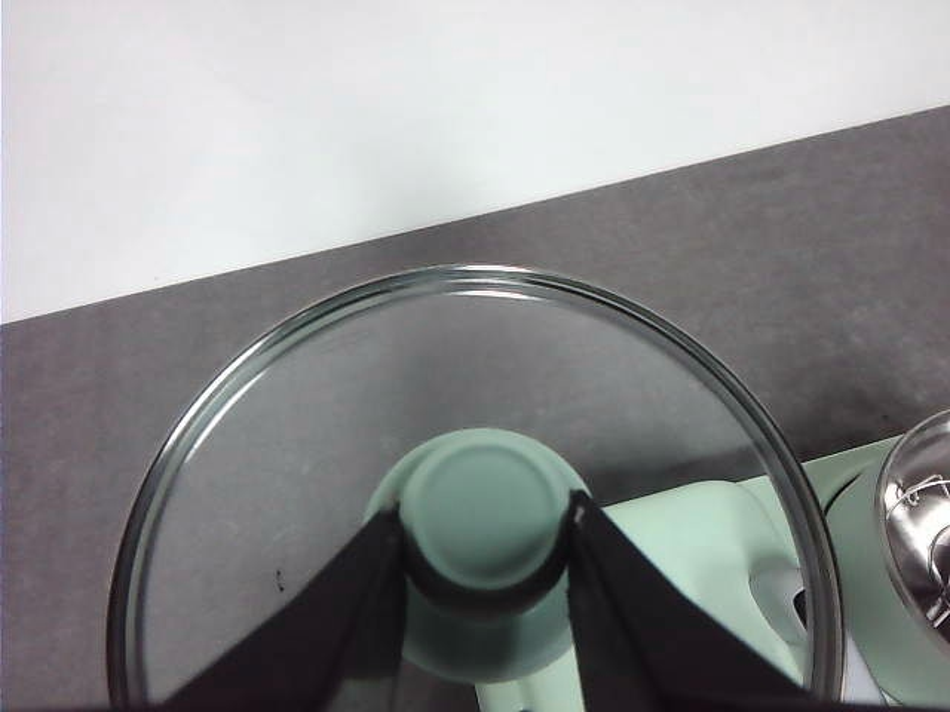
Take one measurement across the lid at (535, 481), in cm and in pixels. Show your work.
Real span ≈ 15.1 cm
Opposite edges: (142, 486), (804, 479)
Span in the image = √((804 − 142)² + (486 − 479)²) = 662 px
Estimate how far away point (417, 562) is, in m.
0.11
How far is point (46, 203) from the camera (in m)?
0.49
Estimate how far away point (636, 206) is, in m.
0.62
